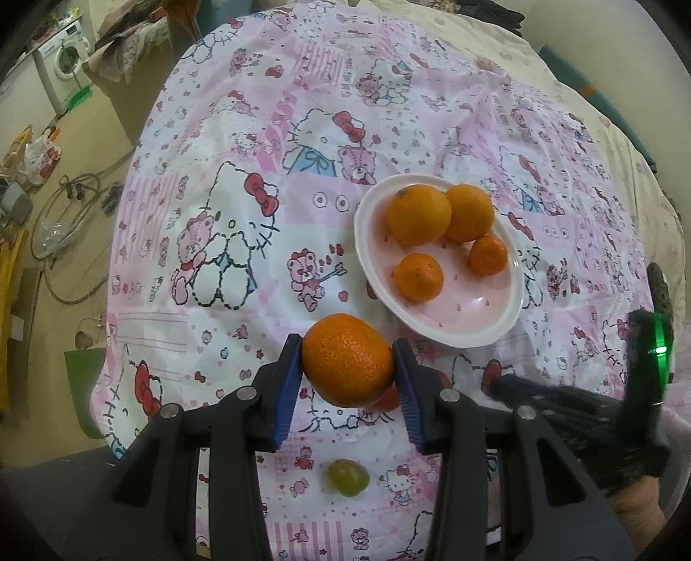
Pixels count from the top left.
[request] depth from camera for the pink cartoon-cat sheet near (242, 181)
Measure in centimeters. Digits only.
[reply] 21.9
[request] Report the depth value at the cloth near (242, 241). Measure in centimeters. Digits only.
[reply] 20.0
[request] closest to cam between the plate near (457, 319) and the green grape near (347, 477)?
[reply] green grape
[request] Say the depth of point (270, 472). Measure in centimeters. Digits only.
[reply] 15.4
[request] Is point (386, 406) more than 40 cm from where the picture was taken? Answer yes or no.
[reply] no
